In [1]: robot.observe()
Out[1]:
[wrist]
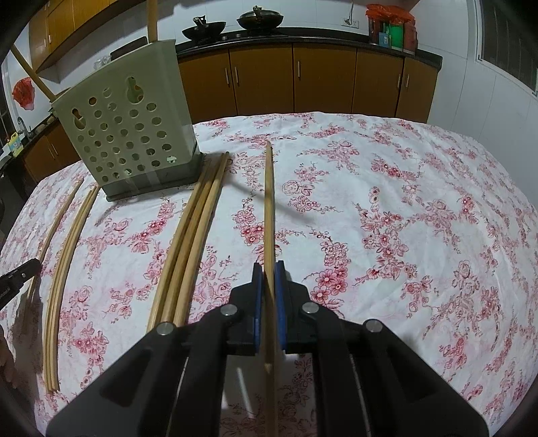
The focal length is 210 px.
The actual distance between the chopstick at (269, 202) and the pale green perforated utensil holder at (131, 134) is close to 5.7in.
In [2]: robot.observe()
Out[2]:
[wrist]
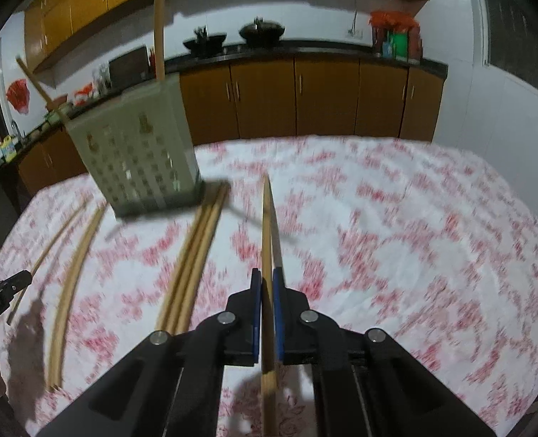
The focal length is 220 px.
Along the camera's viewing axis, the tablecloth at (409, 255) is 7.0in out.
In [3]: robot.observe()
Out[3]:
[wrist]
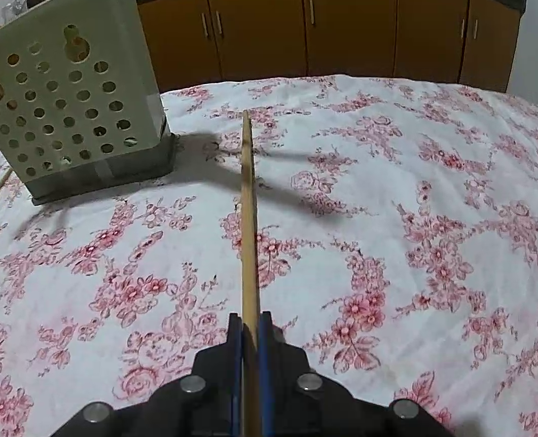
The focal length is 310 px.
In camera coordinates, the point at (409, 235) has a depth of 6.4in.
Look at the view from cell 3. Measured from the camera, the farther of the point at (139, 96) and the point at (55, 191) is the point at (55, 191).
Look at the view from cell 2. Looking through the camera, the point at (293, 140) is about 14.1in away.
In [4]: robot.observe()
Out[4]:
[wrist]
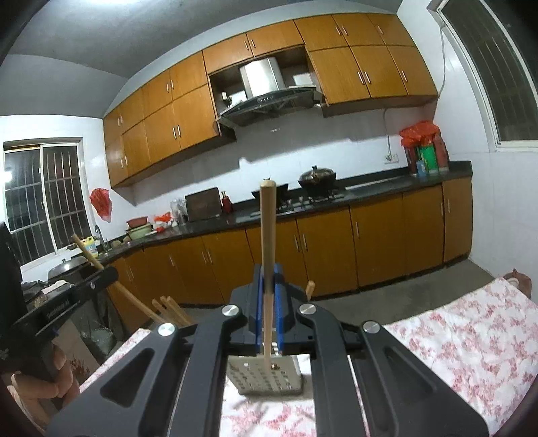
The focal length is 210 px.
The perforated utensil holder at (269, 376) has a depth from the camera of 10.9in.
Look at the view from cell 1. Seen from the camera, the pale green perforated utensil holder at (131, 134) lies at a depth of 5.8in.
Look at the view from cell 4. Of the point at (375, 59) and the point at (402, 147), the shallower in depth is the point at (375, 59).
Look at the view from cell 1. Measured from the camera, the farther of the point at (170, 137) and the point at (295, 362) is the point at (170, 137).
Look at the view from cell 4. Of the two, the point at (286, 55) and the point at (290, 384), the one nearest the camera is the point at (290, 384).
